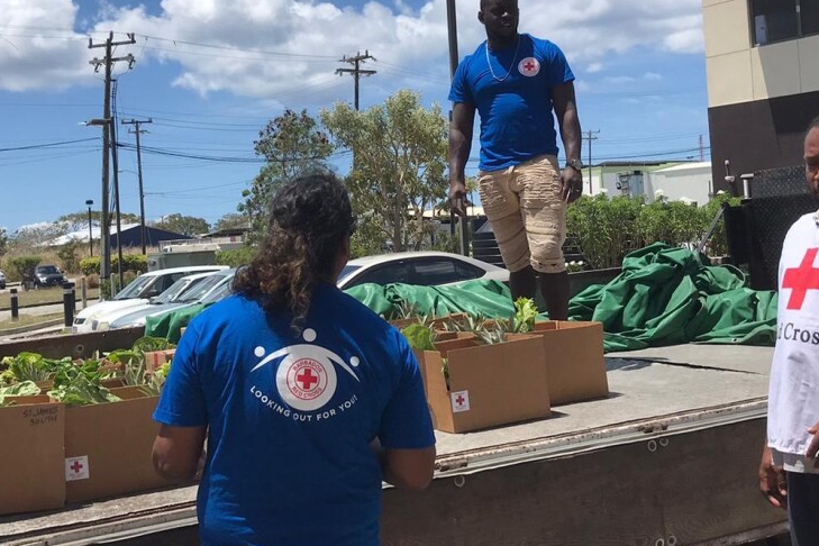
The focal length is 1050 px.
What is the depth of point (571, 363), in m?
3.969
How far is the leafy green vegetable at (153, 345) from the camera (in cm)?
425.0
